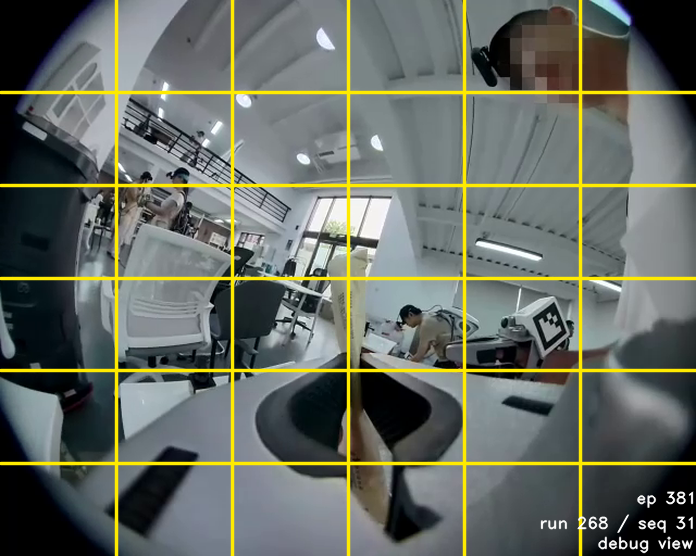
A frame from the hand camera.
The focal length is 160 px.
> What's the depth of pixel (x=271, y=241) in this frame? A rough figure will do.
About 6.5 m.
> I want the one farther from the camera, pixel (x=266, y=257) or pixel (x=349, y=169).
Pixel (x=266, y=257).
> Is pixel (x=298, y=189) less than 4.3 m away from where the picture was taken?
Nope.
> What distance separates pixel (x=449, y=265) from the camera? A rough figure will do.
About 4.0 m.
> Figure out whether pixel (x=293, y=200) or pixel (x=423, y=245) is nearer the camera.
Pixel (x=423, y=245).
